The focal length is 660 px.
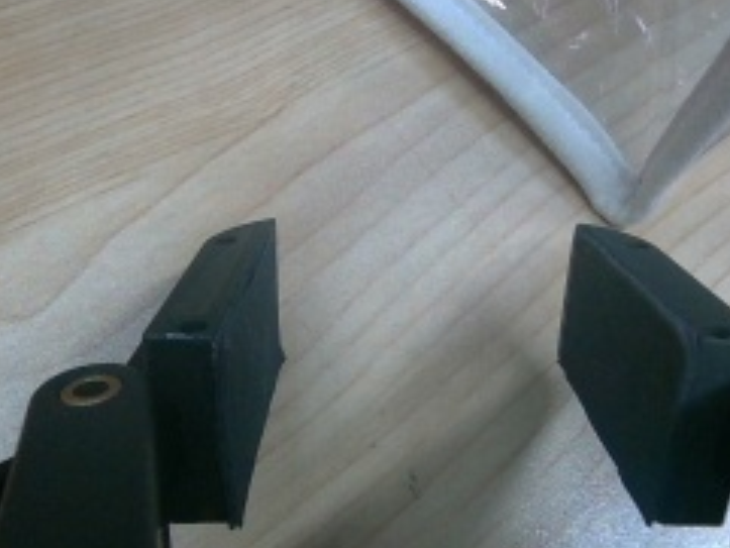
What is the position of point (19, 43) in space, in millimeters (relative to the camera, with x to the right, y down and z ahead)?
(-70, -46, 130)

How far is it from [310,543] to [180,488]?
0.105ft

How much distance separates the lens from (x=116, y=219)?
117mm

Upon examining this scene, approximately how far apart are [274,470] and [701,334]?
0.210 ft

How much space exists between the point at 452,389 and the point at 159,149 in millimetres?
70

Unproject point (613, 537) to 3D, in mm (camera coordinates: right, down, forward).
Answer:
(39, 41, 104)

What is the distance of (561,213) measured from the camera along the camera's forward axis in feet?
0.42

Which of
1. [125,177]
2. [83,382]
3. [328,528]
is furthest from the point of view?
[125,177]

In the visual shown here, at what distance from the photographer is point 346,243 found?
0.393 ft

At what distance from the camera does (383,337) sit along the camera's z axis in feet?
0.37

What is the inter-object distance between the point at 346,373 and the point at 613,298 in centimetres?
4.5

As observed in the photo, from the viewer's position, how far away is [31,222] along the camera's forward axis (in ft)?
0.38

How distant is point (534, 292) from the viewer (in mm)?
120

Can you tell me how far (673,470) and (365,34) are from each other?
10.6 cm

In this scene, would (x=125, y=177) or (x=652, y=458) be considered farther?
(x=125, y=177)

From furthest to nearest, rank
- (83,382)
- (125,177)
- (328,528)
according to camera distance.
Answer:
1. (125,177)
2. (328,528)
3. (83,382)

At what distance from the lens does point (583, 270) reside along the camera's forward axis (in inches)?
3.63

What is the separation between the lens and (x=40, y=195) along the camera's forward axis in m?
0.12

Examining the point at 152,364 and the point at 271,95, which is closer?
the point at 152,364

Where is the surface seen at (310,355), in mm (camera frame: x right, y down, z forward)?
(-9, 14, 110)

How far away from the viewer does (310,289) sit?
0.12 metres

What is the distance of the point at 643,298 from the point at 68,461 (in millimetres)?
64

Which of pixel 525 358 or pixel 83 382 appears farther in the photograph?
pixel 525 358
